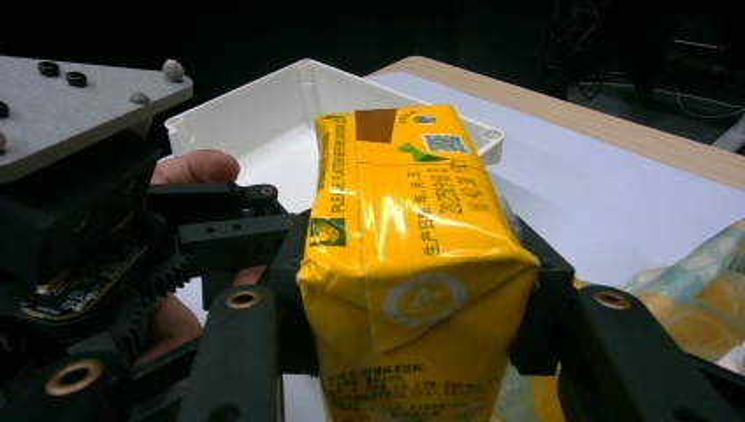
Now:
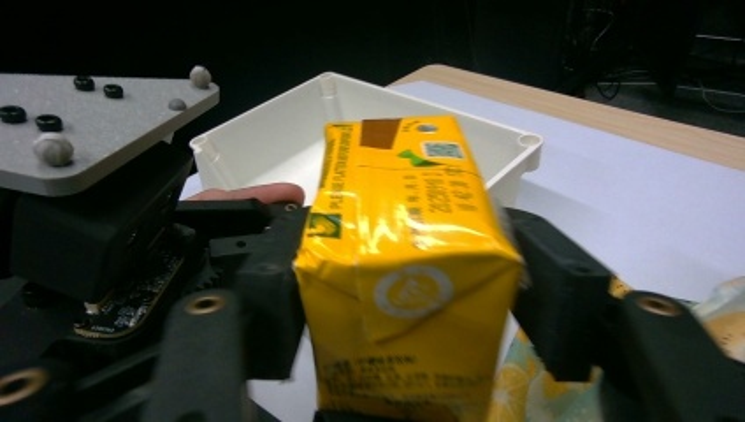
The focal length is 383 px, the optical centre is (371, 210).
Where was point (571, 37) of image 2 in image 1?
[556, 36]
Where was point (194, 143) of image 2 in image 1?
[168, 123]
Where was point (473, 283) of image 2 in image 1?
moved
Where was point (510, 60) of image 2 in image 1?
[496, 55]
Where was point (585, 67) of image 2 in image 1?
[569, 66]
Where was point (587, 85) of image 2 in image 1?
[570, 83]
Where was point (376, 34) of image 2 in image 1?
[365, 22]
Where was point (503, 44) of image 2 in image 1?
[489, 39]
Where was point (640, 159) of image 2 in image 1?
[599, 157]
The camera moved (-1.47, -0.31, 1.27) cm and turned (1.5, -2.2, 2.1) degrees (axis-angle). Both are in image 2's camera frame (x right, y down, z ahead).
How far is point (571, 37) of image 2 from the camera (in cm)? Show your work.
Same point in image 1: (556, 36)
Lens distortion: small
Without the rotation = (556, 36) rotated by (-1.5, 2.2, -2.1) degrees = (566, 38)
Parallax in x = 566 - 571 = -5 px, too small to triangulate
Estimated depth ≈ 160.2 cm
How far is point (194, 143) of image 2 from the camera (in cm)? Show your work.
Same point in image 1: (168, 123)
Lens distortion: small
Without the rotation = (168, 123) rotated by (-1.5, 2.2, -2.1) degrees = (185, 142)
Parallax in x = 185 - 194 = -9 px, too small to triangulate
Estimated depth ≈ 39.8 cm
